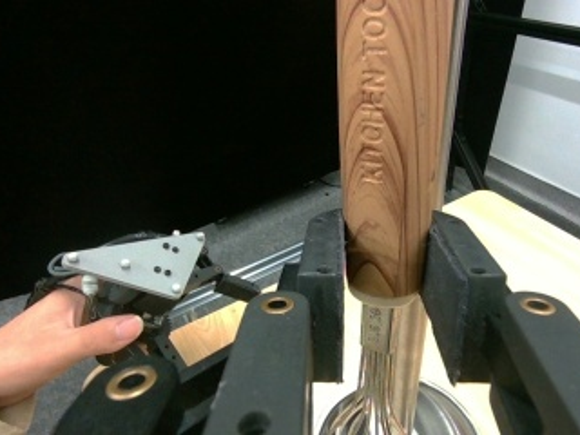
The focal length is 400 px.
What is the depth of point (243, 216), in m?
1.650
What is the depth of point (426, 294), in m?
0.099
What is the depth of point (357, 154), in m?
0.089
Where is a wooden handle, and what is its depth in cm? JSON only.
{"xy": [394, 31], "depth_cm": 7.8}
